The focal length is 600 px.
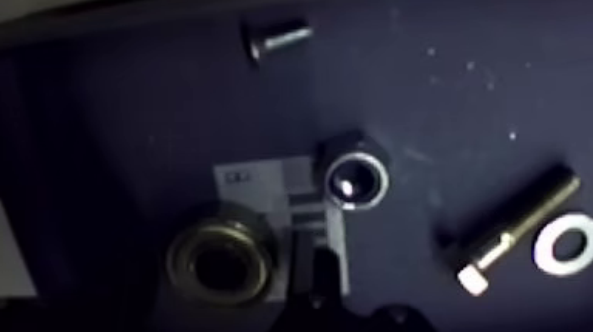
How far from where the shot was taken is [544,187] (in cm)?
16.7

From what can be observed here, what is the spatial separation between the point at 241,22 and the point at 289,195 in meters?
0.053

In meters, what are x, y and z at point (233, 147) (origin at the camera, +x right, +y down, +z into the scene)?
(-0.018, -0.005, 0.168)

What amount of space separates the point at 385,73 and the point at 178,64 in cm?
5.6

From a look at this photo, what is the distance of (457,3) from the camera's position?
14.9 cm

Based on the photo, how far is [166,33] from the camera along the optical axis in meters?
0.155

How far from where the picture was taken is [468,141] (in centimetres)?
16.6

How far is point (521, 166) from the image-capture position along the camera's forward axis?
6.61 inches

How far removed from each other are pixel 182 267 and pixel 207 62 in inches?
2.42

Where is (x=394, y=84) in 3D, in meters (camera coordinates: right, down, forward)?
(0.027, -0.022, 0.159)

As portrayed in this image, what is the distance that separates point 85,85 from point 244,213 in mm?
60

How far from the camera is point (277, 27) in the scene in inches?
5.86

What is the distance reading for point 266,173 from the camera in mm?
172

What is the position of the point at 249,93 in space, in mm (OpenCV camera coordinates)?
(-13, -20, 162)

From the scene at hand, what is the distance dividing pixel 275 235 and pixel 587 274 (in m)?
0.107

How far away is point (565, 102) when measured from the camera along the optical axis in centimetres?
15.9

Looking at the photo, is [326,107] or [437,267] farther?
[437,267]

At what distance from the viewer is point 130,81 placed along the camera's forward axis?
0.161 meters

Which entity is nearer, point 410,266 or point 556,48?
point 556,48

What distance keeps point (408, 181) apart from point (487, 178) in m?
0.024
